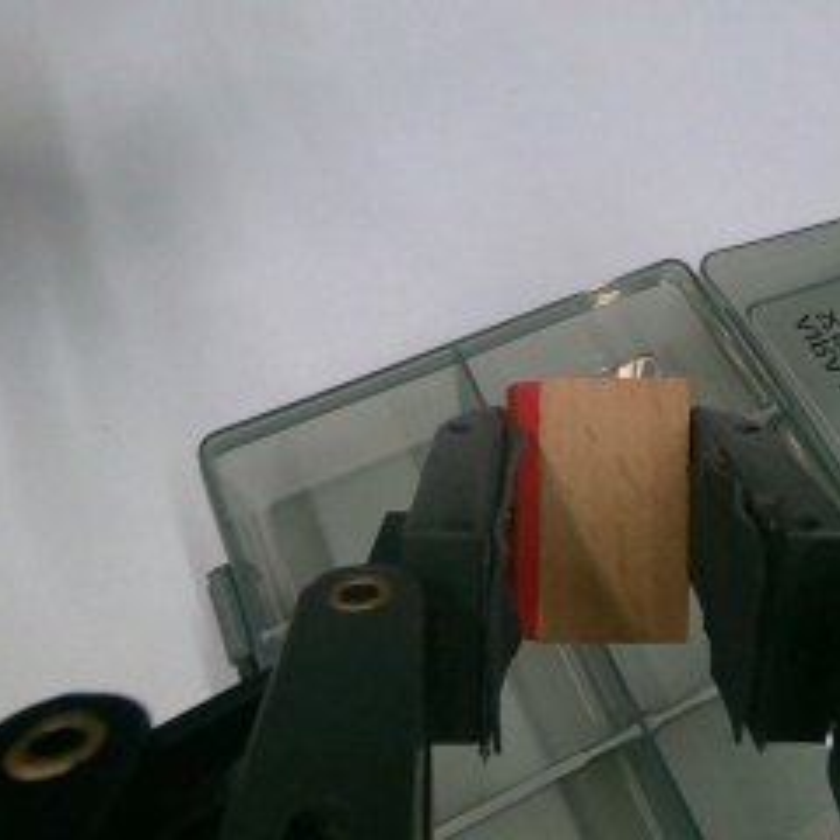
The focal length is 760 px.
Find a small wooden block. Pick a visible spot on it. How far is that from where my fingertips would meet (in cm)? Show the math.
Where the fingertips would meet: at (590, 478), depth: about 11.2 cm
Small wooden block: at (600, 470), depth: about 8.7 cm
Ahead = object depth - fingertip depth = 8.7 - 11.2 = -2.5 cm
Right of the fingertips: about -0.1 cm
Down from the fingertips: about -0.3 cm
Distance = sqrt(ahead^2 + right^2 + down^2) = sqrt((-2.5)^2 + (-0.1)^2 + (-0.3)^2) = 2.5 cm
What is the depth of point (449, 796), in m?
0.18
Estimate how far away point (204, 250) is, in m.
0.25
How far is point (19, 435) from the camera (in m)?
0.22
